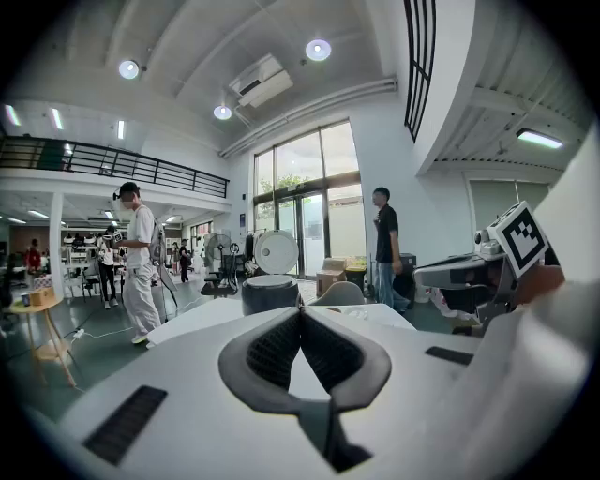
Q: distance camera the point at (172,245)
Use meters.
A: Approx. 6.31 m.
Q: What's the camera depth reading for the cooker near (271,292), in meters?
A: Approx. 0.62 m.
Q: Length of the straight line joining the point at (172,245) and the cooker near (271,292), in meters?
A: Approx. 8.94 m.
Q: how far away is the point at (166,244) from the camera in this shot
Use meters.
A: Approx. 6.04 m.
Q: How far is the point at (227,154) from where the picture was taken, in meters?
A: Approx. 5.75 m.
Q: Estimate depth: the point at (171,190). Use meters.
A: Approx. 3.79 m.
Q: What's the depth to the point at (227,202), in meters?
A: Approx. 5.79 m.
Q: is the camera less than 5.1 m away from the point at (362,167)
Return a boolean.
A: True
